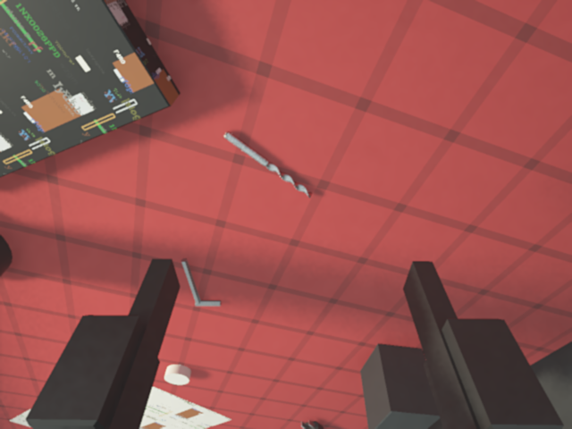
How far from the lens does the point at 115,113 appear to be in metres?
0.179

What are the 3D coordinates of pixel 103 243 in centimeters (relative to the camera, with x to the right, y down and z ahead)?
(-14.7, 2.3, 27.2)

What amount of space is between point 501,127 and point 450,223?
0.076 metres

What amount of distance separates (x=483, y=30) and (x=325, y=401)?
17.84 inches

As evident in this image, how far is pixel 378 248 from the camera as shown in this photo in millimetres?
266

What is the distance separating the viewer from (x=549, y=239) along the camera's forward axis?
10.01 inches

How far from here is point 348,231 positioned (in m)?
0.256

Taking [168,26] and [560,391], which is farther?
[560,391]

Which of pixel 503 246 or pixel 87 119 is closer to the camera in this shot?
pixel 87 119

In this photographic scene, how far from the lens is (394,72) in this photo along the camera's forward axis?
7.11 inches

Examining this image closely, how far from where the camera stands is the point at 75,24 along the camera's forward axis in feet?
0.498

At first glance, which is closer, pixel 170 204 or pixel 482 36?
pixel 482 36

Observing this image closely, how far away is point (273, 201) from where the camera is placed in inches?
9.41

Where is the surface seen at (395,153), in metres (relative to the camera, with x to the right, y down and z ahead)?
(0.069, -0.038, 0.212)

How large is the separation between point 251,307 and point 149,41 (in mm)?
234

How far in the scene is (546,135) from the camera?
20.1cm

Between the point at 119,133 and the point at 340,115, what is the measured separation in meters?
0.135
